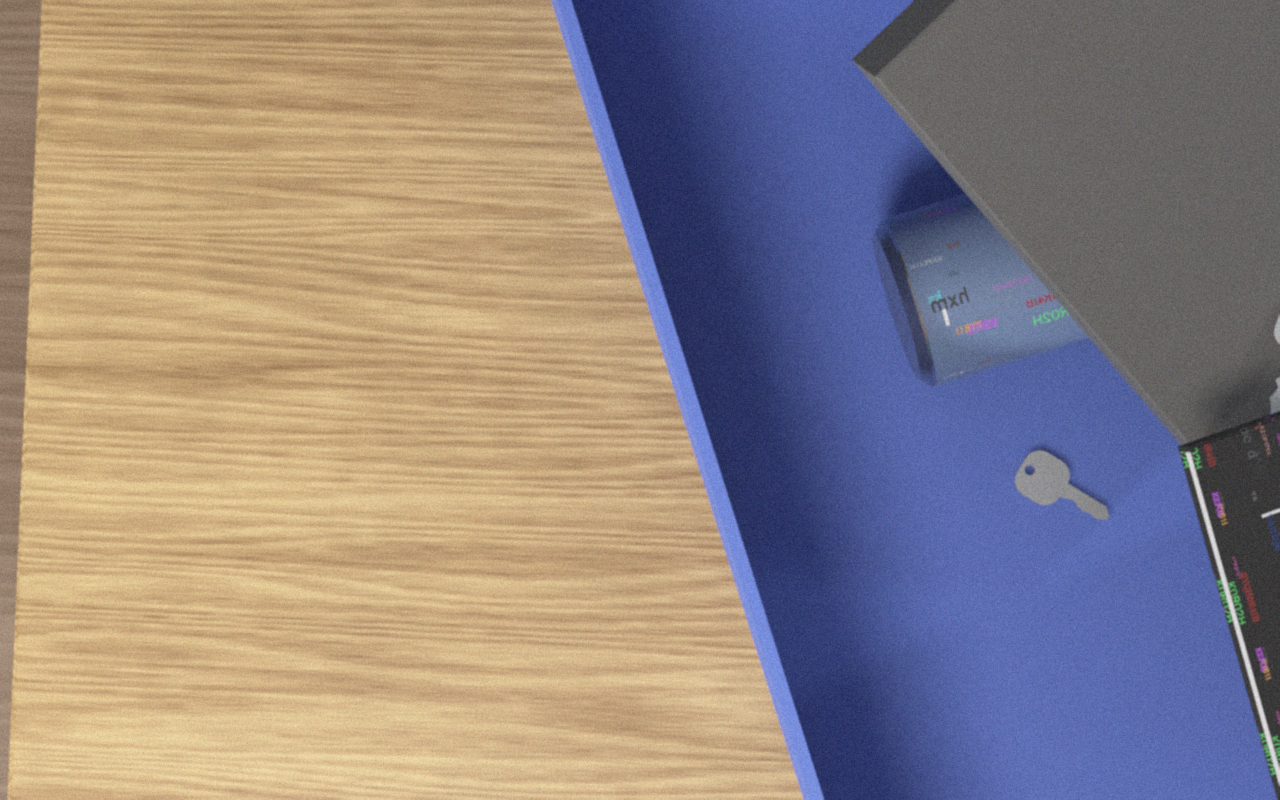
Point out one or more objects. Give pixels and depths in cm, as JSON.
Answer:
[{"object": "key", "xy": [1053, 484], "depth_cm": 121.3}]

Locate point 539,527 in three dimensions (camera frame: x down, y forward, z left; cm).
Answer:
(5.0, 121.9, 3.9)

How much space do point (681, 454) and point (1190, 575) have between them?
20.3 centimetres

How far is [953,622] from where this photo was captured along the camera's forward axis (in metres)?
1.215

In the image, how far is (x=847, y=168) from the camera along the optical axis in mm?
1218

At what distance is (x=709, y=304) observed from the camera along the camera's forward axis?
47.92 inches

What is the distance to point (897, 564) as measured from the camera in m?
1.215

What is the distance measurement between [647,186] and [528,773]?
0.233 meters

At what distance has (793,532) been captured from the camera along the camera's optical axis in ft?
3.988

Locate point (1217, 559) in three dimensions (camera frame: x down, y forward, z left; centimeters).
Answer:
(5.8, 112.7, -20.8)

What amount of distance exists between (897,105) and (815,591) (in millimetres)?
228

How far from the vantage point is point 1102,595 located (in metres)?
1.215

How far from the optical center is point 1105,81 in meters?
1.088

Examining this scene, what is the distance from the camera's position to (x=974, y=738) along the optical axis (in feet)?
3.983

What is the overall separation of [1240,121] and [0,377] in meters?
1.025
